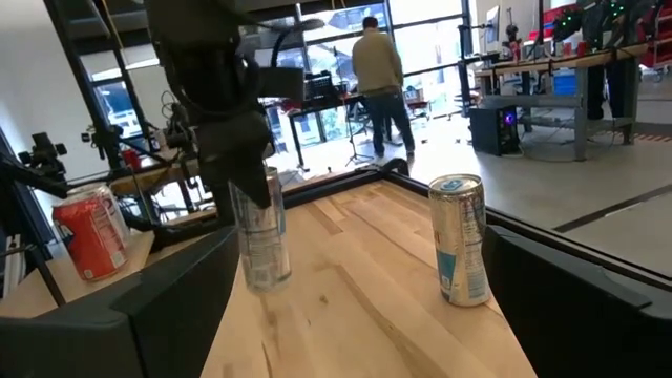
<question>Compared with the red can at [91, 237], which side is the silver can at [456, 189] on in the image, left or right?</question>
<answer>right</answer>
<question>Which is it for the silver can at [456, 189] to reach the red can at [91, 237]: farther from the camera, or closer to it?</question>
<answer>farther</answer>
